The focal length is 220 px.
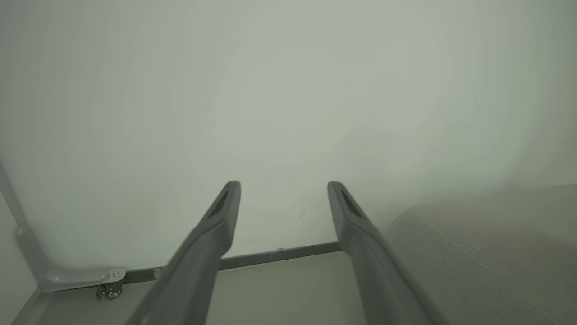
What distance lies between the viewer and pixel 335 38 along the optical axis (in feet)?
1.81

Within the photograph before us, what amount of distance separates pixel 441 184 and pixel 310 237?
584mm

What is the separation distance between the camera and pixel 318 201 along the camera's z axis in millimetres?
756

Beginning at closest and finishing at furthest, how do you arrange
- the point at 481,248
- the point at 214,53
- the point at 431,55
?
1. the point at 481,248
2. the point at 214,53
3. the point at 431,55

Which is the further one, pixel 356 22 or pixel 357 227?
pixel 356 22

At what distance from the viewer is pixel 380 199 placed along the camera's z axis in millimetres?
832

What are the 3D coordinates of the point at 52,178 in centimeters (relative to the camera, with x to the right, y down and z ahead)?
(-57.7, 1.4, 50.4)

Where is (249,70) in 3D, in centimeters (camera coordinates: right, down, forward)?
(-9.6, -25.3, 53.7)

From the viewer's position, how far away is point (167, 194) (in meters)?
0.60

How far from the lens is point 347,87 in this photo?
61.8cm

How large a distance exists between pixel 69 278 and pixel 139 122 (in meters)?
0.48

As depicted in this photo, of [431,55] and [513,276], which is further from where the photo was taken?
[431,55]

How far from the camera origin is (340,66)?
58.7 centimetres

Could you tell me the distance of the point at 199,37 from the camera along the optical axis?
1.579 ft

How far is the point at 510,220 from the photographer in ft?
1.51

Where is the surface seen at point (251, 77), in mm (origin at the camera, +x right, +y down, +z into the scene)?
(-93, -238, 545)

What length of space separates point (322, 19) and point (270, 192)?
0.48 metres

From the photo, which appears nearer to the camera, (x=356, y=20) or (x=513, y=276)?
(x=513, y=276)

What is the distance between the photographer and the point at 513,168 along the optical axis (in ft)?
3.23

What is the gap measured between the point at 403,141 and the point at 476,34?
38.1cm

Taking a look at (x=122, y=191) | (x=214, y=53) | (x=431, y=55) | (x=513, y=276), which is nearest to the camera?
(x=513, y=276)

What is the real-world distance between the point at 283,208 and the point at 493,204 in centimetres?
56.9

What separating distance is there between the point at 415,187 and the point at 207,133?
78.4 centimetres
